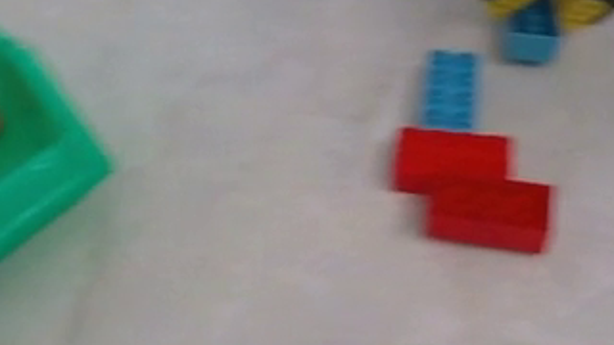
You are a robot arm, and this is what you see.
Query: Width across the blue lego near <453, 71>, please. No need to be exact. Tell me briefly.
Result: The blue lego near <453, 71>: about 0.03 m.
